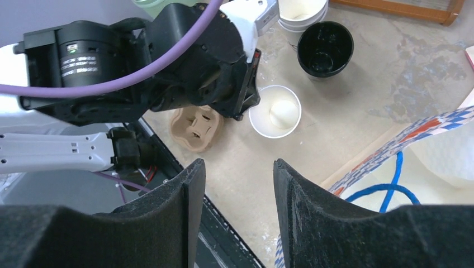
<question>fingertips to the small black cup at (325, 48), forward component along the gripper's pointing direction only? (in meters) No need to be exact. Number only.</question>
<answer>0.34</answer>
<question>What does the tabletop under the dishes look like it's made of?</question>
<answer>It looks like wood or a wood-look laminate.</answer>
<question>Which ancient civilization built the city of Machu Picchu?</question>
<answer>The Inca</answer>
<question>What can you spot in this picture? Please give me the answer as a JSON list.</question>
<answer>["robot arm", "purple cable", "black gripper fingers", "black cup", "white bowls", "brown tray", "table", "blue cord"]</answer>
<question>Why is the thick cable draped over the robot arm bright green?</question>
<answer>It isn't green; it's purple.</answer>
